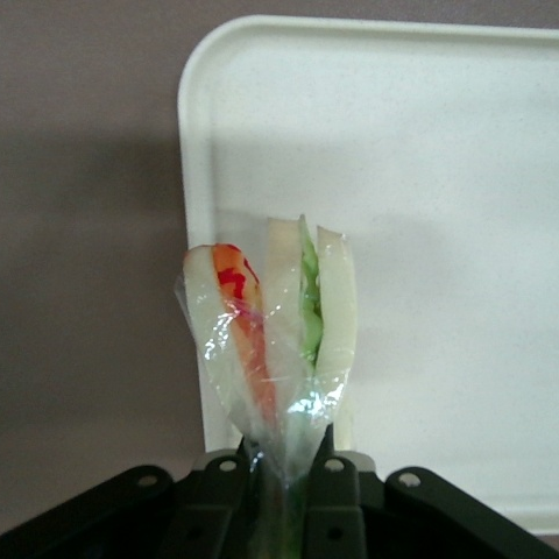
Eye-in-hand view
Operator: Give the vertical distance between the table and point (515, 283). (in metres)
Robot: 0.000
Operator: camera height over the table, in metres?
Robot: 0.205
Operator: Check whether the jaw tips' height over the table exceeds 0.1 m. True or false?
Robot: False.
